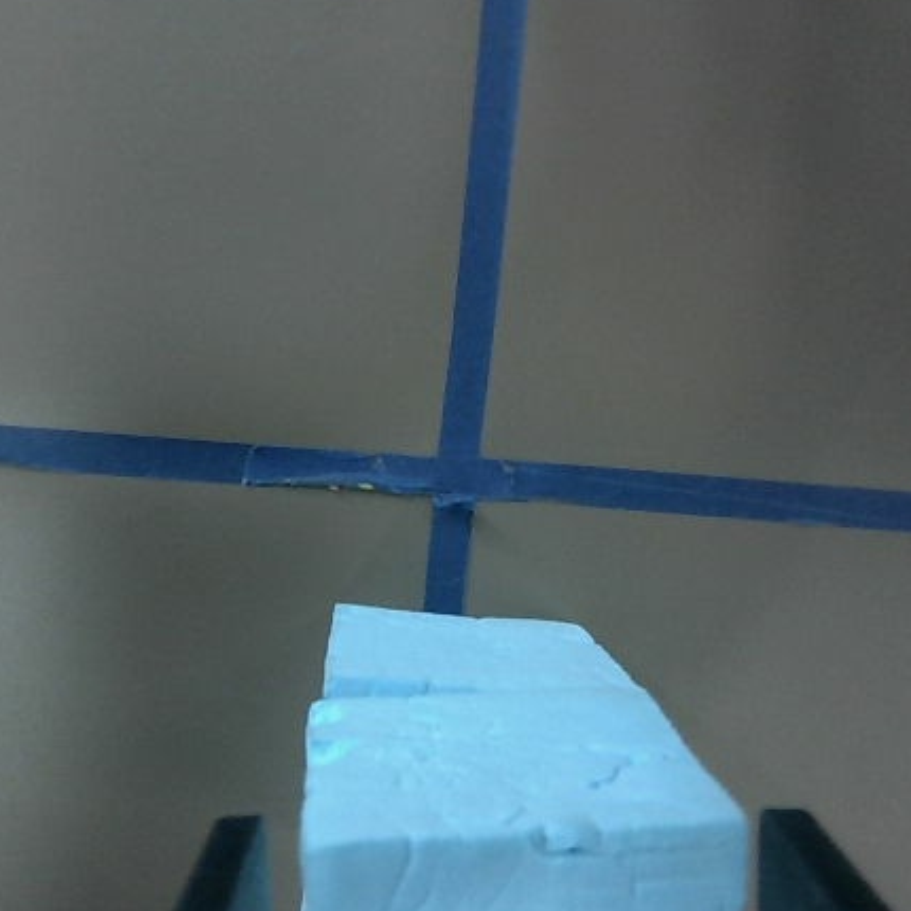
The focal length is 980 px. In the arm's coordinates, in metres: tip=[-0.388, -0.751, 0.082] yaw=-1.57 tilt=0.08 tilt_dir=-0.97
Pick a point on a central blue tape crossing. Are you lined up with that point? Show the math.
Central blue tape crossing: pixel (471, 403)
Where the gripper would land: (507, 849)
Gap right in the picture ~ 0.003 m
Gap up in the picture ~ 0.074 m
Picture right, in the arm's axes = (cos(yaw), sin(yaw)) = (cos(-1.57), sin(-1.57)) = (0.001, -1.000)
Picture up, in the arm's axes = (-sin(yaw), cos(yaw)) = (1.000, 0.001)
Move = gap right * picture right + gap up * picture up = 0.003 * (0.001, -1.000) + 0.074 * (1.000, 0.001) = (0.074, -0.003) m
New position = tip + move = (-0.388, -0.751) + (0.074, -0.003) = (-0.314, -0.754) m
Distance to move = sqrt(0.074**2 + (-0.003)**2) = 0.074 m
Lined up (within 0.02 m)? 0.074 >= 0.02, so no
